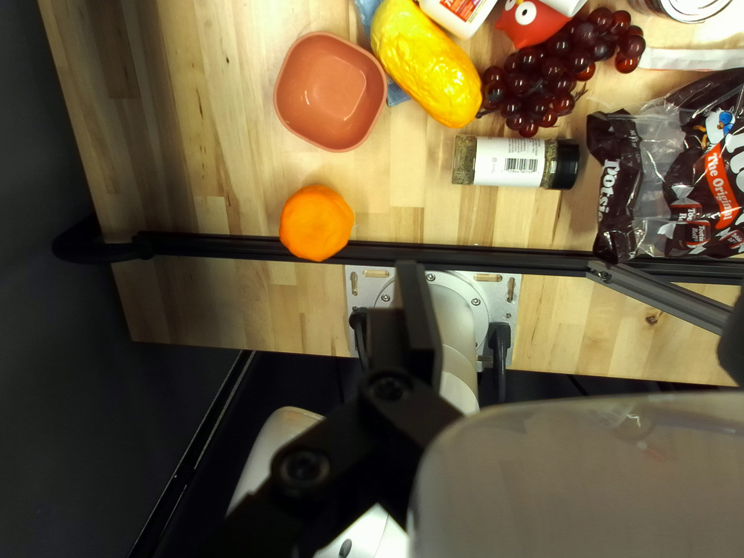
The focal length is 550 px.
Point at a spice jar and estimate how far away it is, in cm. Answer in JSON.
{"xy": [509, 163], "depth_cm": 47.3}
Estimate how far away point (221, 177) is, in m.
0.575
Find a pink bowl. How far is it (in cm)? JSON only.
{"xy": [331, 93], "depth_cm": 50.2}
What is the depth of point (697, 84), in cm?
44.0
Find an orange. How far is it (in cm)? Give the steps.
Location: (317, 222)
Opposite edges: (307, 259), (326, 186)
Apparent size = √((326 - 307)² + (259 - 186)²) = 75 px
Physical size ≈ 7.2 cm
Depth = focal length · physical size / apparent size = 550 · 7.2 / 75 = 52.8 cm
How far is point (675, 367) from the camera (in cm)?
60.1
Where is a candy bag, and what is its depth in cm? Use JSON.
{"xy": [736, 165], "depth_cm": 44.5}
